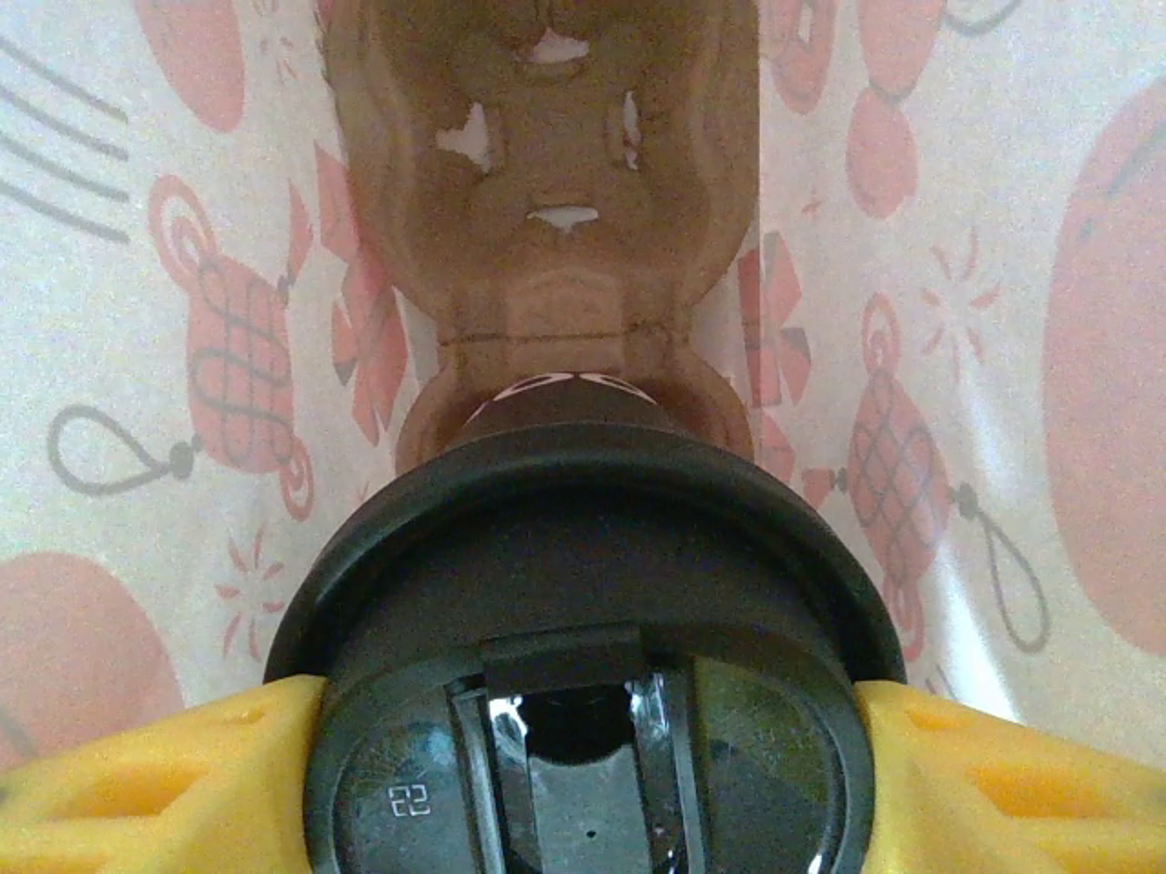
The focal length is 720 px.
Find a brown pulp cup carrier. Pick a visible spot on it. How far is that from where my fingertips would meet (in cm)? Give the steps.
Where the fingertips would meet: at (587, 719), depth ≈ 9.3 cm
Brown pulp cup carrier: at (427, 59), depth ≈ 18.9 cm
Ahead = object depth - fingertip depth = 18.9 - 9.3 = 9.6 cm
Right of the fingertips ≈ -4.2 cm
Down from the fingertips ≈ -13.8 cm
Distance = sqrt(ahead^2 + right^2 + down^2) = sqrt(9.6^2 + (-4.2)^2 + (-13.8)^2) = 17.3 cm
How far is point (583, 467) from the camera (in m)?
0.088
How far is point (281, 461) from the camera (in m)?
0.131
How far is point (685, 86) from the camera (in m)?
0.183
